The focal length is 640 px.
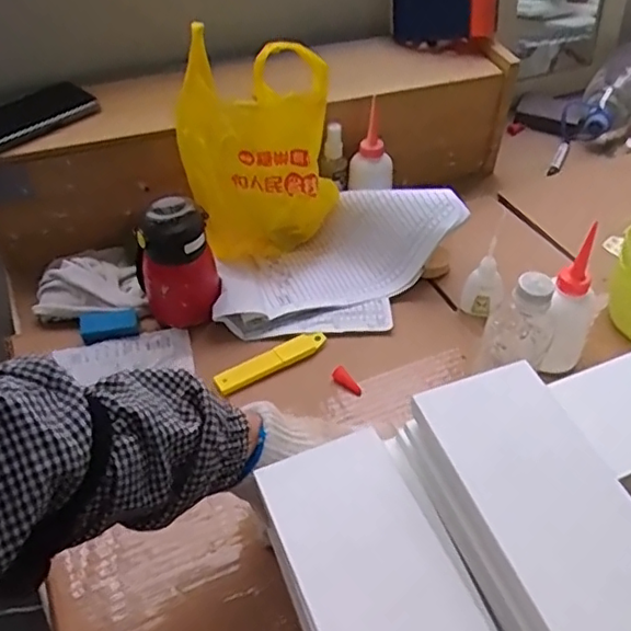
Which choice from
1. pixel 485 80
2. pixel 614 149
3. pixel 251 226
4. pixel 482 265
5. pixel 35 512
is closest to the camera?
pixel 35 512

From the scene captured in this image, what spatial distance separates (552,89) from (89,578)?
3.629 ft

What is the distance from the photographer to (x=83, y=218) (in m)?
0.776

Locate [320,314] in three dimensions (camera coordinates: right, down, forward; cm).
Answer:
(0.5, -0.1, 71.2)

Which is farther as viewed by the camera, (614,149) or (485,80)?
(614,149)

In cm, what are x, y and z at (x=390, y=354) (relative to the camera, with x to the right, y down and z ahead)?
(8.0, 4.1, 68.6)

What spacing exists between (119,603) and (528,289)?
16.24 inches

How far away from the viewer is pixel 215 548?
54.7 cm

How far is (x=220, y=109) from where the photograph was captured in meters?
0.668

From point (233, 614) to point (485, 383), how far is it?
0.923 ft

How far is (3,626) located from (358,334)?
100.7 centimetres

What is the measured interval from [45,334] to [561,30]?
1.095 m

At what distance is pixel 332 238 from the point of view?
802 mm

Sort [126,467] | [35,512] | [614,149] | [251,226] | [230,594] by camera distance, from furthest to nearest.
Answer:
[614,149] > [251,226] > [230,594] > [126,467] > [35,512]

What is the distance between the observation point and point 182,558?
1.759 ft

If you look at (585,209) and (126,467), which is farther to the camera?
(585,209)

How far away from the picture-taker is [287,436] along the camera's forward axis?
450 mm

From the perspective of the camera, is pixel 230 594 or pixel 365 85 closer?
pixel 230 594

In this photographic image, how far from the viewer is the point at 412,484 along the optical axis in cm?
41.5

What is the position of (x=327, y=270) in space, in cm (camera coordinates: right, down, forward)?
(1.4, -5.5, 77.7)

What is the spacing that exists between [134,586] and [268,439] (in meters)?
0.194

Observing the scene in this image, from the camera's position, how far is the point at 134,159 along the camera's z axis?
0.756 m

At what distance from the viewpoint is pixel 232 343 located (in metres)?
0.709
